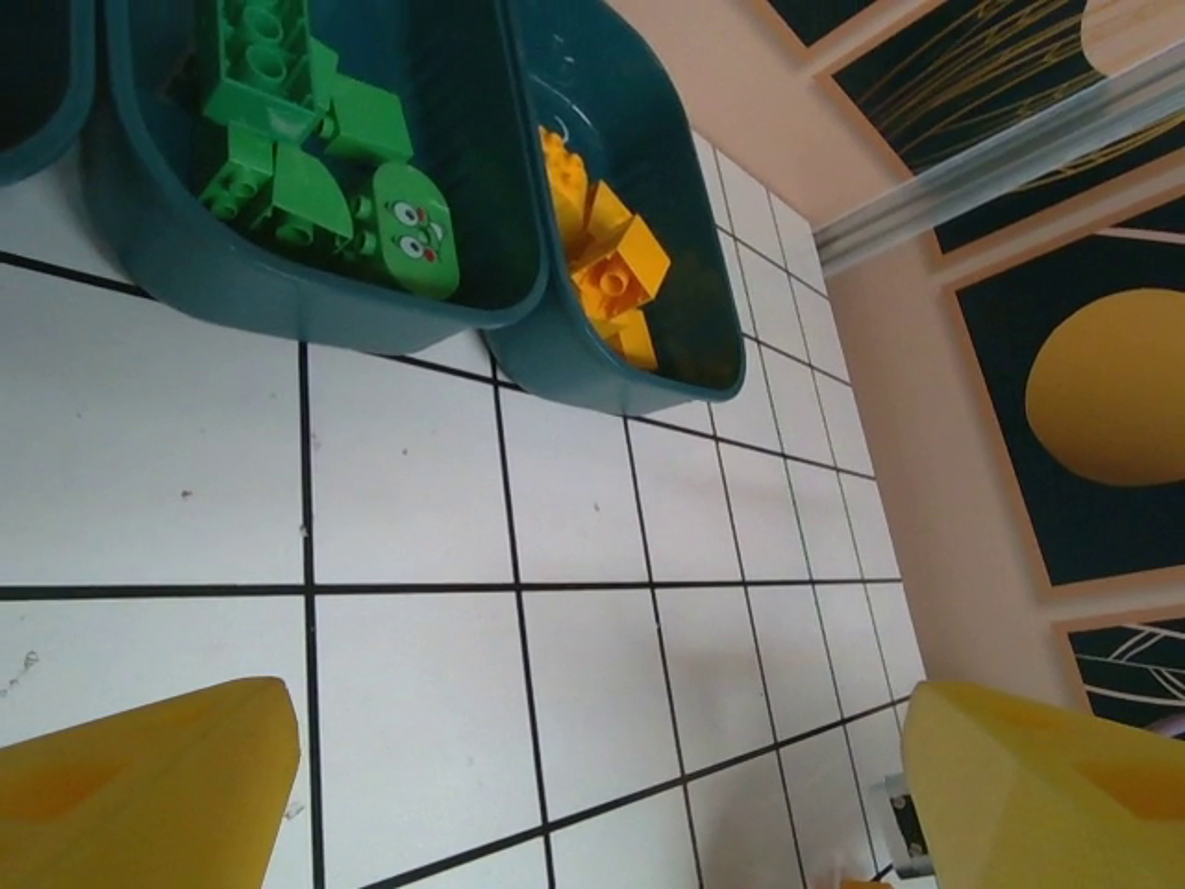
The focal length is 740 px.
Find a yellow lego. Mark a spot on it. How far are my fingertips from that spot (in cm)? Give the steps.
Where the fingertips would meet: at (600, 715), depth ≈ 9.4 cm
Yellow lego: at (565, 167), depth ≈ 38.2 cm
Forward = object depth - fingertip depth = 38.2 - 9.4 = 28.8 cm
Right of the fingertips ≈ -1.4 cm
Down from the fingertips ≈ -18.1 cm
Straight-line distance = √(forward² + right² + down²) = √(28.8² + (-1.4)² + (-18.1)²) = 34.0 cm
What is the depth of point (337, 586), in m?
0.265
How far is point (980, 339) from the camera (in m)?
0.731
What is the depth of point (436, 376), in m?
0.331
